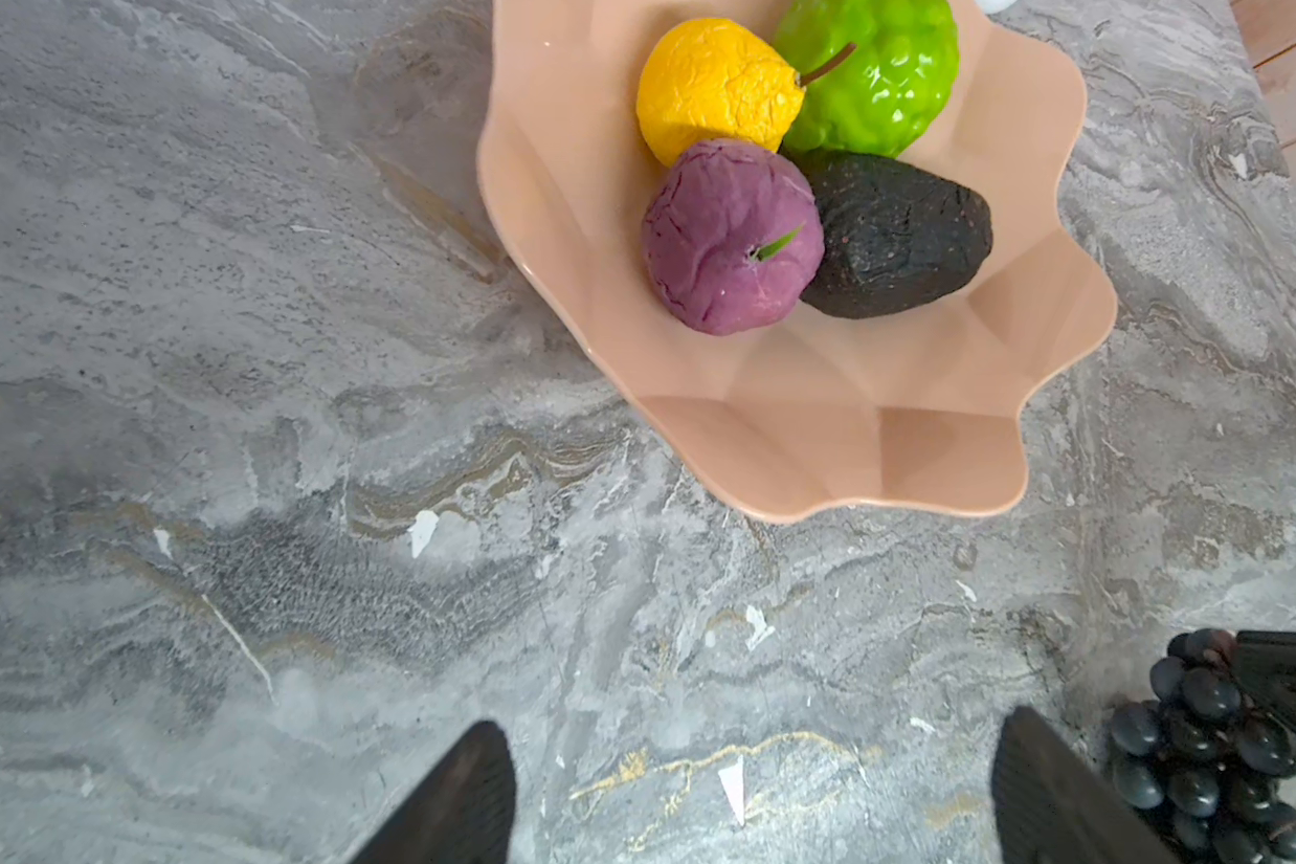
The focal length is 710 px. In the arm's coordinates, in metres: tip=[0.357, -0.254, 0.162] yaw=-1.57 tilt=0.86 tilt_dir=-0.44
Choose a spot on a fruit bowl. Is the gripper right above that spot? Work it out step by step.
Fruit bowl: at (818, 412)
Spot straight below the gripper: (532, 656)
Gap right in the image ≈ 0.087 m
Gap up in the image ≈ 0.074 m
Image right, in the arm's axes = (cos(yaw), sin(yaw)) = (cos(-1.57), sin(-1.57)) = (0.001, -1.000)
Image up, in the arm's axes = (-sin(yaw), cos(yaw)) = (1.000, 0.001)
Move = gap right × image right + gap up × image up = 0.087 × (0.001, -1.000) + 0.074 × (1.000, 0.001) = (0.074, -0.087) m
Target = tip + move = (0.357, -0.254) + (0.074, -0.087) = (0.431, -0.341) m
Length of the move = √(0.074² + (-0.087)²) = 0.114 m
Lined up (within 0.02 m)? 0.114 ≥ 0.02, so no
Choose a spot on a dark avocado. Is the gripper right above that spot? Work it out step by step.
Dark avocado: at (909, 237)
Spot straight below the gripper: (532, 656)
Gap right in the image ≈ 0.107 m
Gap up in the image ≈ 0.129 m
Image right, in the arm's axes = (cos(yaw), sin(yaw)) = (cos(-1.57), sin(-1.57)) = (0.001, -1.000)
Image up, in the arm's axes = (-sin(yaw), cos(yaw)) = (1.000, 0.001)
Move = gap right × image right + gap up × image up = 0.107 × (0.001, -1.000) + 0.129 × (1.000, 0.001) = (0.129, -0.107) m
Target = tip + move = (0.357, -0.254) + (0.129, -0.107) = (0.486, -0.361) m
Length of the move = √(0.129² + (-0.107)²) = 0.168 m
Lined up (within 0.02 m)? 0.168 ≥ 0.02, so no
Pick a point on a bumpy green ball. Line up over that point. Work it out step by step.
Bumpy green ball: at (873, 5)
Spot straight below the gripper: (532, 656)
Gap right in the image ≈ 0.081 m
Gap up in the image ≈ 0.195 m
Image right, in the arm's axes = (cos(yaw), sin(yaw)) = (cos(-1.57), sin(-1.57)) = (0.001, -1.000)
Image up, in the arm's axes = (-sin(yaw), cos(yaw)) = (1.000, 0.001)
Move = gap right × image right + gap up × image up = 0.081 × (0.001, -1.000) + 0.195 × (1.000, 0.001) = (0.195, -0.081) m
Target = tip + move = (0.357, -0.254) + (0.195, -0.081) = (0.552, -0.335) m
Length of the move = √(0.195² + (-0.081)²) = 0.211 m
Lined up before the move (within 0.02 m)? 0.211 ≥ 0.02, so no
